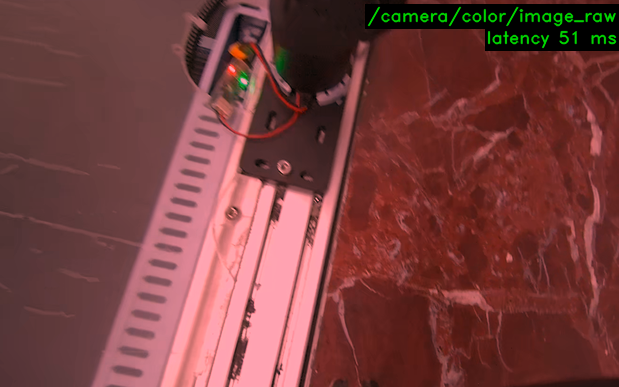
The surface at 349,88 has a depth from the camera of 11.3 inches.
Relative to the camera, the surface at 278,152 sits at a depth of 10.1 inches.
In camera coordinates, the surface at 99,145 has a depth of 10.3 inches.
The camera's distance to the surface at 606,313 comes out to 9.5 inches.
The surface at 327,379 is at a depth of 8.8 inches.
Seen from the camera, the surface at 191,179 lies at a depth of 10.1 inches.
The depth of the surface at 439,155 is 10.8 inches.
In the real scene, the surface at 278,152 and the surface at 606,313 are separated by 12.1 inches, point to point.
